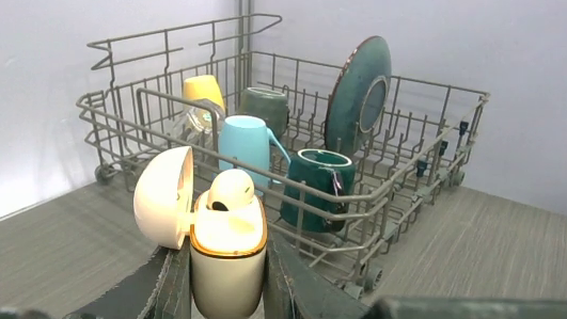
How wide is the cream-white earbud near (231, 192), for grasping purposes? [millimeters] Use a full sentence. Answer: The width across the cream-white earbud near (231, 192) works out to 14mm.
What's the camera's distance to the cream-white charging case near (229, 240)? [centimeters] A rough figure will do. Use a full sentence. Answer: Looking through the camera, the cream-white charging case near (229, 240) is about 12cm away.
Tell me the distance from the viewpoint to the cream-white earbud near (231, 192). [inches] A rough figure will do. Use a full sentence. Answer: The cream-white earbud near (231, 192) lies at roughly 5in from the camera.
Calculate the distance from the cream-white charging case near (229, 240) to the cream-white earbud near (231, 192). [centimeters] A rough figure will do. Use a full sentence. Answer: In the real scene, the cream-white charging case near (229, 240) and the cream-white earbud near (231, 192) are separated by 2cm, point to point.
